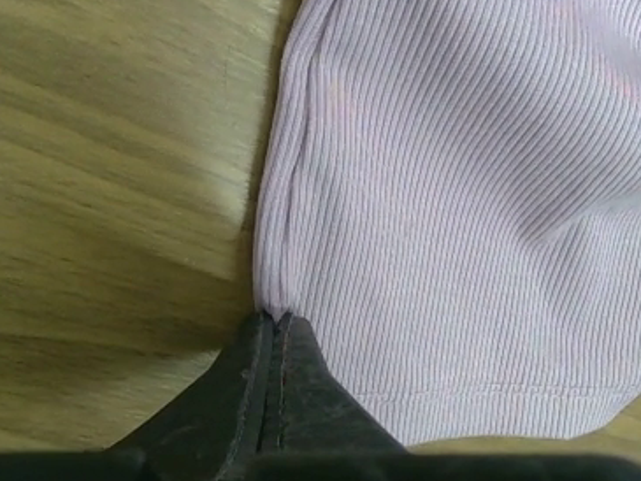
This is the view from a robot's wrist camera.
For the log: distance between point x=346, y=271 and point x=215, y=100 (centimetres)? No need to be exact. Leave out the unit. 5
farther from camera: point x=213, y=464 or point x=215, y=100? point x=215, y=100
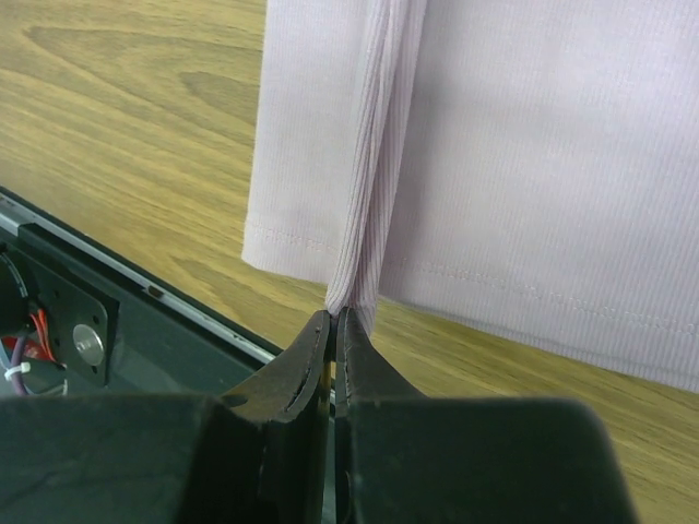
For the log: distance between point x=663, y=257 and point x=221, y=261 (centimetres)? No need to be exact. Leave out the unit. 19
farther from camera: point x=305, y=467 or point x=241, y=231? point x=241, y=231
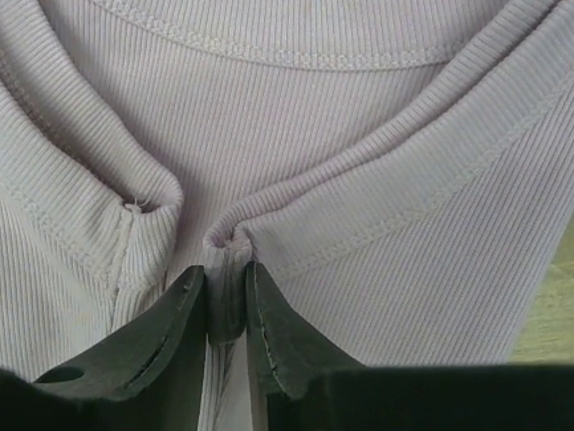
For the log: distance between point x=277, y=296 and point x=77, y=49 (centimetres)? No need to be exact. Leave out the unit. 10
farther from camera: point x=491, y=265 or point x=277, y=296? point x=491, y=265
